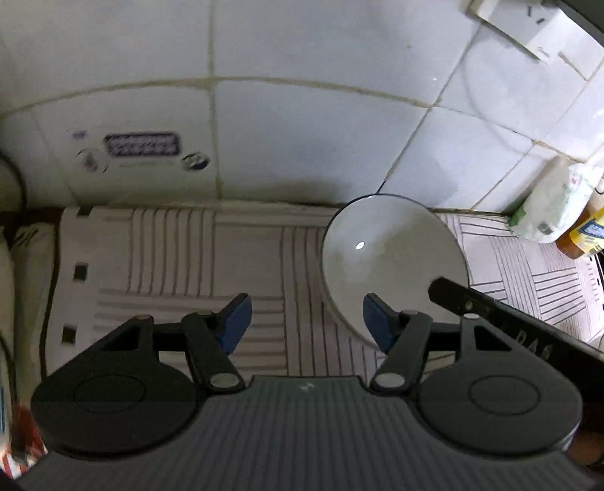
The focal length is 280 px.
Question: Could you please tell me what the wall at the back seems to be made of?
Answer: Glazed ceramic tiles

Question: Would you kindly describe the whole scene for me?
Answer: A round, pale dish with a dark rim sits on a light surface patterned with dark lines, in front of a white wall. A white packet and a container with a yellow label are at the right, and part of a white electrical fitting is visible above them. A black gripper with blue tips fills the bottom of the view.

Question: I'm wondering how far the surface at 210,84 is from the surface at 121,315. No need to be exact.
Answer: 175 millimeters.

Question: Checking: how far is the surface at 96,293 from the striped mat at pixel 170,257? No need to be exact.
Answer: 73 millimeters.

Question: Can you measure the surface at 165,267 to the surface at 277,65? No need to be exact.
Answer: 165 millimeters.

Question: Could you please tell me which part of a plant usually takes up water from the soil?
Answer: The roots

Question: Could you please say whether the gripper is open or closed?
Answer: It is open

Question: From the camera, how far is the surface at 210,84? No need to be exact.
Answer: 145 millimeters.

